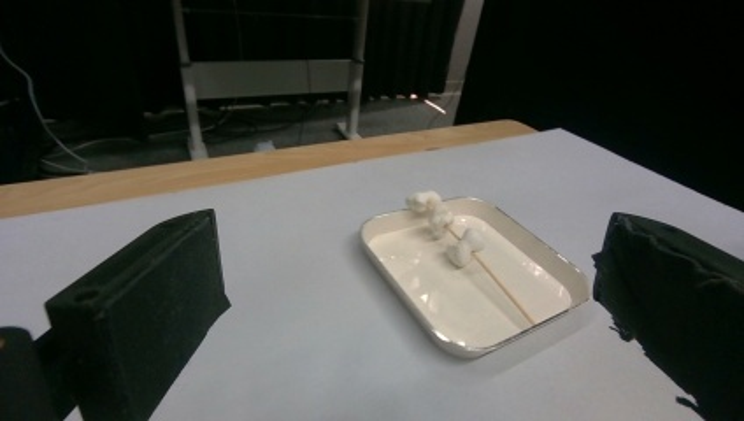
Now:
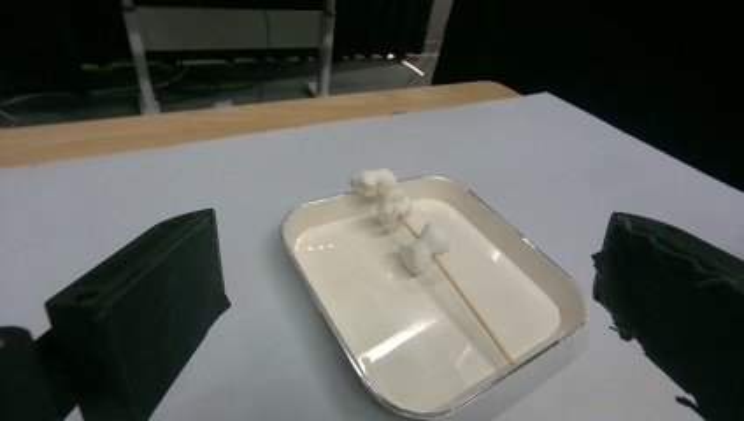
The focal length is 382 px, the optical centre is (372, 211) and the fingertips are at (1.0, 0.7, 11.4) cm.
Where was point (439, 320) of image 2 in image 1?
[479, 298]
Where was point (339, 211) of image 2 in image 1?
[399, 223]
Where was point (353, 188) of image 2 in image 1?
[408, 206]
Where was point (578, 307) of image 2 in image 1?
[583, 288]
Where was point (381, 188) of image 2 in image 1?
[430, 205]
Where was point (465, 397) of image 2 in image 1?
[501, 343]
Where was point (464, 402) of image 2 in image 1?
[500, 345]
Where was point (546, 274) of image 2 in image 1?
[560, 267]
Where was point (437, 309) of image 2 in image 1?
[477, 291]
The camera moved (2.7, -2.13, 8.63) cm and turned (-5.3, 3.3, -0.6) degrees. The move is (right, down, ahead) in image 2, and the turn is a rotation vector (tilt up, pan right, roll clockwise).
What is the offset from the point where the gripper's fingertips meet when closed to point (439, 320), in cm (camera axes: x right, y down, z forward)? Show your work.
Match in image 1: (479, 298)
Lens distortion: small
Corrected for the turn = (479, 298) rotated by (5.3, -3.3, 0.6) degrees = (453, 261)
Parallax in y = 261 - 320 = -59 px
Pixels from centre = 261 - 211 = 50 px
Depth = (focal length × move down - pixels from centre × move ahead) / parallax = (382 × (-2.13) - 50 × 8.63) / (-59) = (-813.66 - 431.5) / (-59) = -1245.16 / (-59) = 21.1 cm
Right of the camera = (x - centre x) × depth / focal length = (439 - 372) × 21.1 / 382 = 3.7 cm
Down from the camera = (y - centre y) × depth / focal length = (320 - 211) × 21.1 / 382 = 6.0 cm
Offset = (right, down, depth) - fingertips = (3.7, 6.0, 21.1) - (1.0, 0.7, 11.4) = (2.7, 5.3, 9.7) cm
Between the fingers? no
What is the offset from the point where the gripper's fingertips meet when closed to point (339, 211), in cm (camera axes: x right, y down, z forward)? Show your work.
Match in image 1: (399, 223)
Lens distortion: small
Corrected for the turn = (399, 223) rotated by (5.3, -3.3, 0.6) degrees = (377, 188)
Parallax in x = 377 - 339 = 38 px
Pixels from centre = 377 - 372 = 5 px
Depth = (focal length × move right - pixels from centre × move ahead) / parallax = (382 × 2.7 - 5 × 8.63) / 38 = (1031.4 - 43.15) / 38 = 988.25 / 38 = 26.0 cm
Right of the camera = (x - centre x) × depth / focal length = (339 - 372) × 26.0 / 382 = -2.2 cm
Down from the camera = (y - centre y) × depth / focal length = (211 - 211) × 26.0 / 382 = 0.0 cm
Offset = (right, down, depth) - fingertips = (-2.2, 0.0, 26.0) - (1.0, 0.7, 11.4) = (-3.2, -0.7, 14.6) cm
Between the fingers? no
